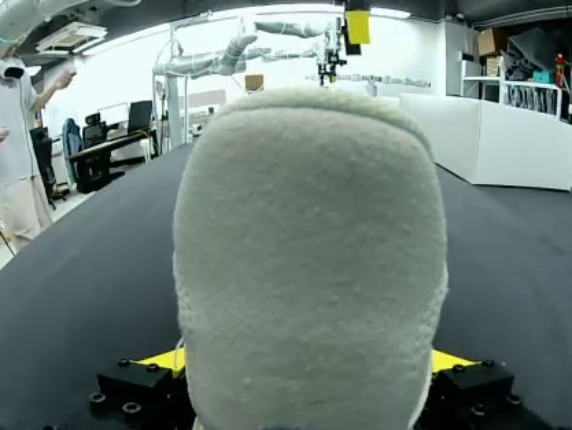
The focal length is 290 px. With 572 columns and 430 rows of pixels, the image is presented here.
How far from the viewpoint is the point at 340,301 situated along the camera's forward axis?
0.181ft

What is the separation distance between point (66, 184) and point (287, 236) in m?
5.058

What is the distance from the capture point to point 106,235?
291mm

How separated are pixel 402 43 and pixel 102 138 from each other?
5052 mm

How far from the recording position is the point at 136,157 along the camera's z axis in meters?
4.539

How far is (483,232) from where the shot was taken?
248 millimetres

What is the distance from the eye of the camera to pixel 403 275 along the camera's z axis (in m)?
0.056

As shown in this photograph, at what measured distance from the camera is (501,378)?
5.4 cm

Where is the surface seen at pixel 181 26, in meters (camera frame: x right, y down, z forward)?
(-0.828, -1.473, 1.790)

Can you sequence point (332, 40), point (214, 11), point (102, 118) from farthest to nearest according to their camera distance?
point (102, 118) → point (214, 11) → point (332, 40)

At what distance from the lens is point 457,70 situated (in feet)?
12.548

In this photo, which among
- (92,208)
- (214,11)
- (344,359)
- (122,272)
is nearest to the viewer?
(344,359)

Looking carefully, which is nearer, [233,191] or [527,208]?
[233,191]

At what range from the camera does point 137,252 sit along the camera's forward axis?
0.819ft

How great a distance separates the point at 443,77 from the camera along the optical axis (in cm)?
387.7

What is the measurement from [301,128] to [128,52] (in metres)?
5.631

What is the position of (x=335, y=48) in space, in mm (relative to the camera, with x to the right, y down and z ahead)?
(264, -966, 1451)

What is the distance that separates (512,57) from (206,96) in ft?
14.939

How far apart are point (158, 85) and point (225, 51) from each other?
70.5 centimetres

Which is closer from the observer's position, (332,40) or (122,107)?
(332,40)

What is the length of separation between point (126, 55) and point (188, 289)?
5.635m

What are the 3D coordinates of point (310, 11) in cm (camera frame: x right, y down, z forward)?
(32.9, -336.8, 388.3)
